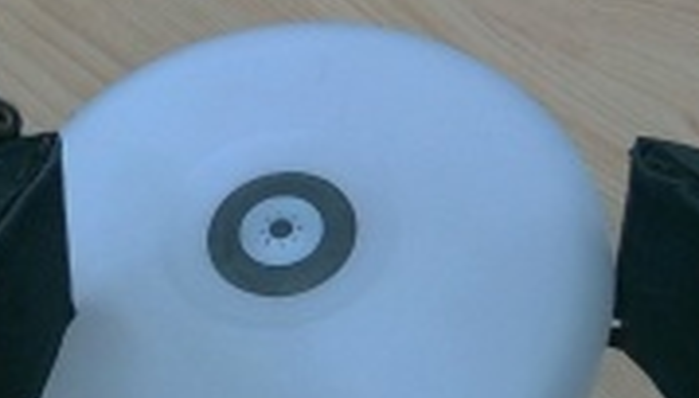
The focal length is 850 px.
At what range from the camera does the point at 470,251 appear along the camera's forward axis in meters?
0.094

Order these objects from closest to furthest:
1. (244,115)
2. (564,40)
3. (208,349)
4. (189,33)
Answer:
(208,349), (244,115), (564,40), (189,33)

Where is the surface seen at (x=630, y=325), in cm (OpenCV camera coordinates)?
(3.2, 1.4, 10.1)

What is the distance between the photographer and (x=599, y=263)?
0.097 m

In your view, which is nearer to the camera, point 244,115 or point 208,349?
point 208,349

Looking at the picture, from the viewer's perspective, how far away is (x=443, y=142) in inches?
4.04

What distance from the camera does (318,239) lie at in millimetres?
96

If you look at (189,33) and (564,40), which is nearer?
(564,40)

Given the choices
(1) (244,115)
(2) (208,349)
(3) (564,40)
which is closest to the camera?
(2) (208,349)

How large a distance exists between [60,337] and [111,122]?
0.035 m

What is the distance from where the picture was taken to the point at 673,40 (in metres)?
0.289

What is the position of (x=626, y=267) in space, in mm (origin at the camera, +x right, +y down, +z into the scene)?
(31, 8, 100)

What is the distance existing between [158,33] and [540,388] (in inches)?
10.23

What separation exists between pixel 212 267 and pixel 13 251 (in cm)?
2.5

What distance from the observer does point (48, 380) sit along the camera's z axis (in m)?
0.090

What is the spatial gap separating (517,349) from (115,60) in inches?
9.95

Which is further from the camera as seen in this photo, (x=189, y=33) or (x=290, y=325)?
(x=189, y=33)

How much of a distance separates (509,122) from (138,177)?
0.046 m

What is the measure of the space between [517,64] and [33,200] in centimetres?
23.0

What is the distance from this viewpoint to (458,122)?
0.105 meters

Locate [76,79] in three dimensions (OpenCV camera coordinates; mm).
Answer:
(-101, -44, 304)

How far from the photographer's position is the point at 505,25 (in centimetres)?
30.2

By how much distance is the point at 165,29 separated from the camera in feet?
1.038
